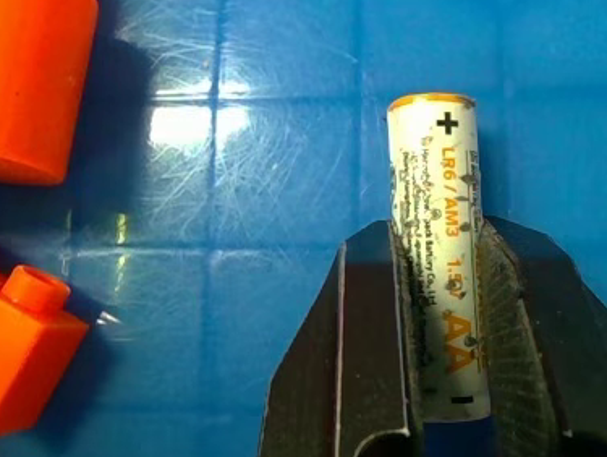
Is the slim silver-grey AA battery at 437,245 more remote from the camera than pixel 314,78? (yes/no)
No.
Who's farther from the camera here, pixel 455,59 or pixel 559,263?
Pixel 455,59.
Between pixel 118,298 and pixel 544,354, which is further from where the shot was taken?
Pixel 118,298.
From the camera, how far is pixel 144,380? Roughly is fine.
Approximately 11 cm.
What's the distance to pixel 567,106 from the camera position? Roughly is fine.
Approximately 11 cm.
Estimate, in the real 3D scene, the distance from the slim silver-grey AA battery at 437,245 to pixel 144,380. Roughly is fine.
Approximately 5 cm.
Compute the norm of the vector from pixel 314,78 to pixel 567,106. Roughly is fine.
Approximately 4 cm.
